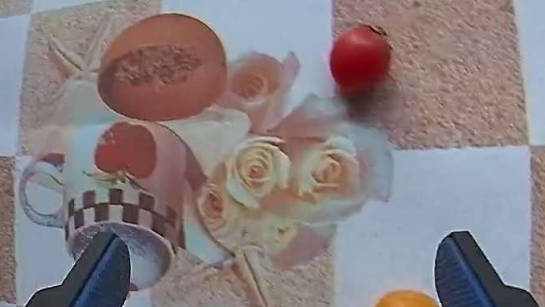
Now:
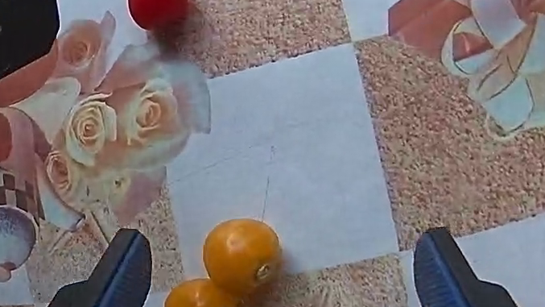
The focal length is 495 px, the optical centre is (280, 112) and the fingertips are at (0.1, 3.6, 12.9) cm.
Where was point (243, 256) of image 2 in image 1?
out of view
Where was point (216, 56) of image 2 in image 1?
[404, 130]
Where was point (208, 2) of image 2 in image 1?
[401, 72]
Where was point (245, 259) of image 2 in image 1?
out of view
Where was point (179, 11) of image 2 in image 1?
[378, 77]
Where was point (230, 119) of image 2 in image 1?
[409, 193]
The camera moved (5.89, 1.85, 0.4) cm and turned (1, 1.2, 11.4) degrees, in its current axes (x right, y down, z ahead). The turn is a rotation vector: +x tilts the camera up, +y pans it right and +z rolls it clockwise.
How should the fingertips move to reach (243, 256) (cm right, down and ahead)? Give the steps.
Match in image 1: out of view, so can't triangulate
Depth by eye ≈ 12.8 cm
Right of the camera ≈ -1.0 cm
Down from the camera ≈ 3.9 cm
Offset = (right, down, depth) - fingertips = (-1.0, 3.9, 12.8) - (0.1, 3.6, 12.9) = (-1.1, 0.3, -0.1) cm
If I closed now, would that point be between the fingertips? yes
